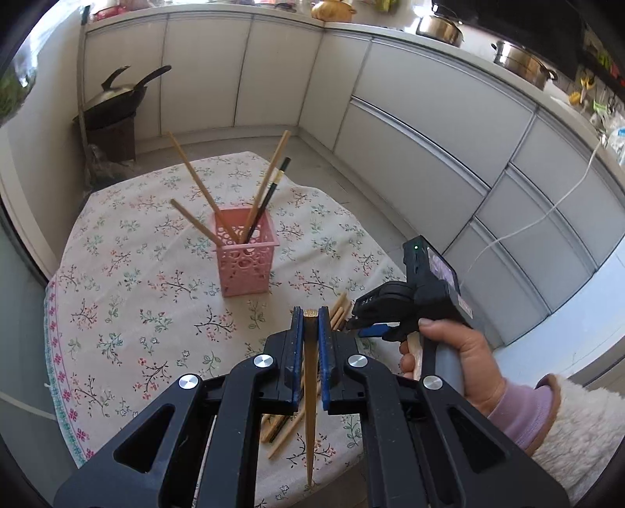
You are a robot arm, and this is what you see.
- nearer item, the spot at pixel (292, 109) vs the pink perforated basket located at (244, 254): The pink perforated basket located at (244, 254).
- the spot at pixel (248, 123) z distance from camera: 1.170 metres.
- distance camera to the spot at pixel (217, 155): 1.065 metres.
